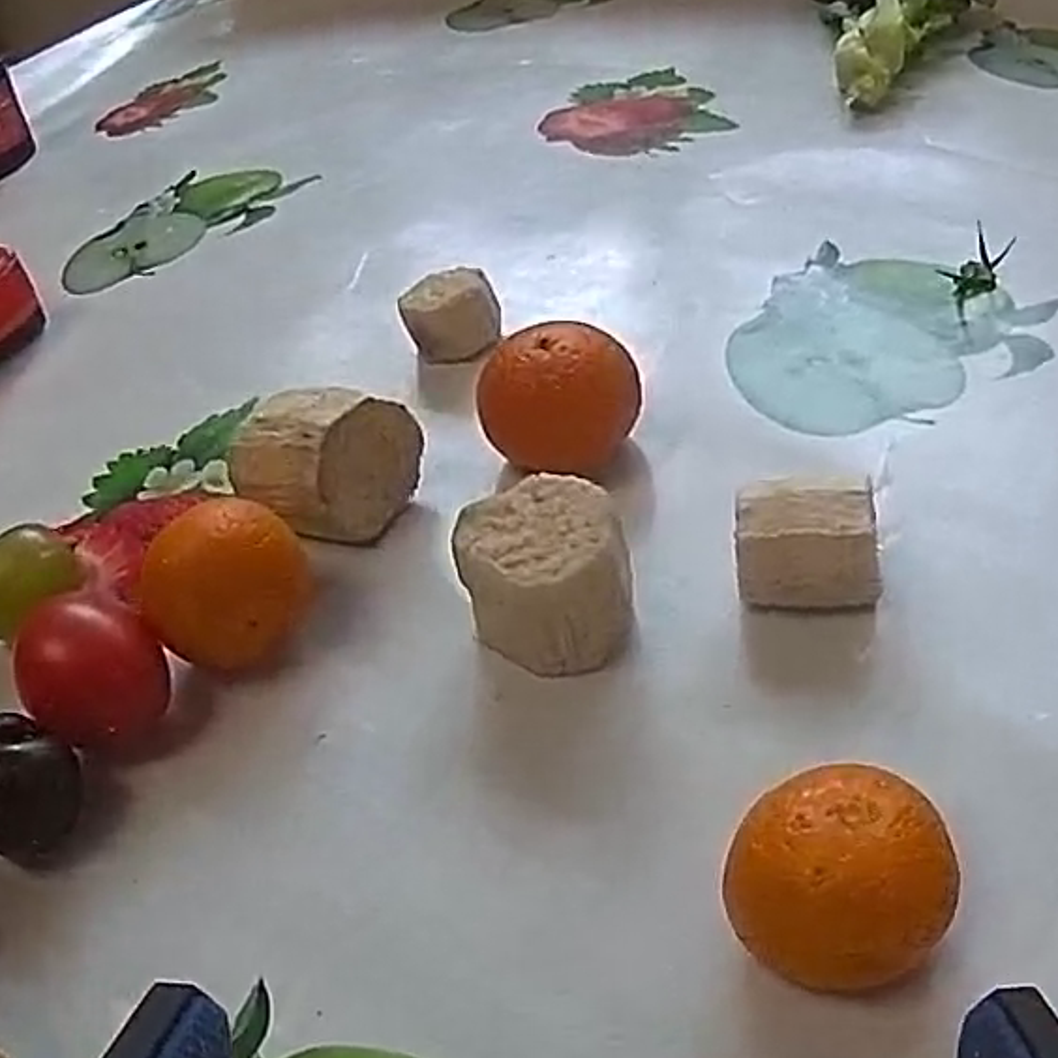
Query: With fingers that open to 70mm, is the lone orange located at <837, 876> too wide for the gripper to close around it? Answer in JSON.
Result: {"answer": false}
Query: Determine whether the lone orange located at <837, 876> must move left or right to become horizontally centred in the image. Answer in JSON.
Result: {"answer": "left"}
